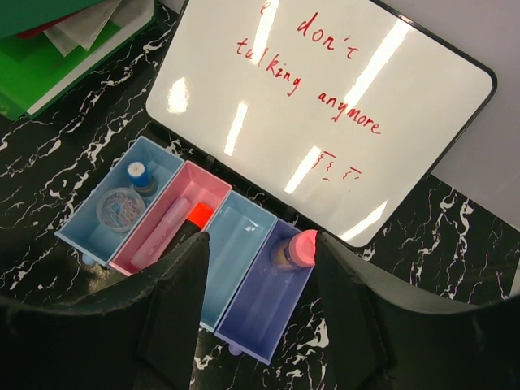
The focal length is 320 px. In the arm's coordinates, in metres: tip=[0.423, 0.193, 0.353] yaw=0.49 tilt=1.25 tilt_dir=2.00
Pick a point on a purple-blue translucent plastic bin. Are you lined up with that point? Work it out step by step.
Purple-blue translucent plastic bin: at (256, 313)
Spot straight below the gripper: (222, 295)
Gap right in the picture ≈ 0.049 m
Gap up in the picture ≈ -0.024 m
Picture right, in the arm's axes = (cos(yaw), sin(yaw)) = (cos(0.49), sin(0.49)) = (0.882, 0.471)
Picture up, in the arm's axes = (-sin(yaw), cos(yaw)) = (-0.471, 0.882)
Move = gap right · picture right + gap up · picture up = 0.049 · (0.882, 0.471) + (-0.024) · (-0.471, 0.882) = (0.055, 0.002) m
New position = tip + move = (0.423, 0.193) + (0.055, 0.002) = (0.478, 0.195) m
Distance to move = √(0.055² + 0.002²) = 0.055 m
Lined up (within 0.02 m)? 0.055 ≥ 0.02, so no
